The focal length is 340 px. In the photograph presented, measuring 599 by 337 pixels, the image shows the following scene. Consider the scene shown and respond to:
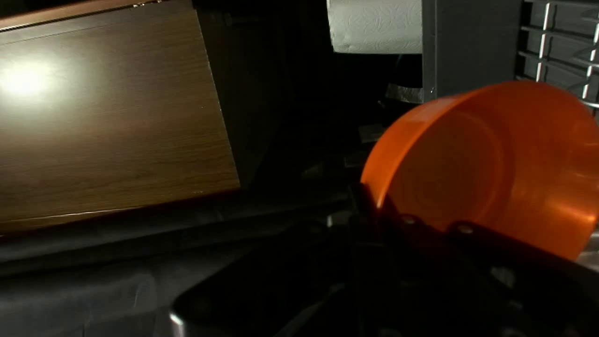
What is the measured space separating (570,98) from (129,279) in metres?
0.468

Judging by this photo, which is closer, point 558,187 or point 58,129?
point 558,187

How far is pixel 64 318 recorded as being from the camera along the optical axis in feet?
1.412

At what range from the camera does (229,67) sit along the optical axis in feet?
2.391

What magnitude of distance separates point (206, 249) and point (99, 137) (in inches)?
16.11

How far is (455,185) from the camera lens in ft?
0.640

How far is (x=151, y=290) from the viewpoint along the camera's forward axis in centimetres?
42.4

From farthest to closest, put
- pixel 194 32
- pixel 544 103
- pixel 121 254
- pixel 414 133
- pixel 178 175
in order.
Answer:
pixel 178 175, pixel 194 32, pixel 121 254, pixel 544 103, pixel 414 133

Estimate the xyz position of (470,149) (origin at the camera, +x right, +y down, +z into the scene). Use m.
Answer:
(0.092, -0.011, 0.188)

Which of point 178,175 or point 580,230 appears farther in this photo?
point 178,175

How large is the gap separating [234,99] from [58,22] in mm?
335

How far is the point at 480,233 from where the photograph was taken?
0.386 ft

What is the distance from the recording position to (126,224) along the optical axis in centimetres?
57.0

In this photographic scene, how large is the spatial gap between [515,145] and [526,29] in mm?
327

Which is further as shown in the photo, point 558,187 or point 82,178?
point 82,178

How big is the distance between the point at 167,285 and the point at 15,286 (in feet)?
0.695

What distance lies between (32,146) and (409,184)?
82.7cm

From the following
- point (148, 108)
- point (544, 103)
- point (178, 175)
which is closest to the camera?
point (544, 103)

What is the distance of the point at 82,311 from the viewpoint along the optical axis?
0.429 meters

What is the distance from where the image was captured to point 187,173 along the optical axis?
2.325 ft

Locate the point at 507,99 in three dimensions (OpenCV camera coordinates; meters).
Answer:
(0.099, -0.034, 0.166)

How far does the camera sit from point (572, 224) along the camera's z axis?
176 millimetres

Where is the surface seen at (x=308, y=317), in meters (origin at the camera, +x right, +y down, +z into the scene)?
(0.002, 0.038, 0.087)
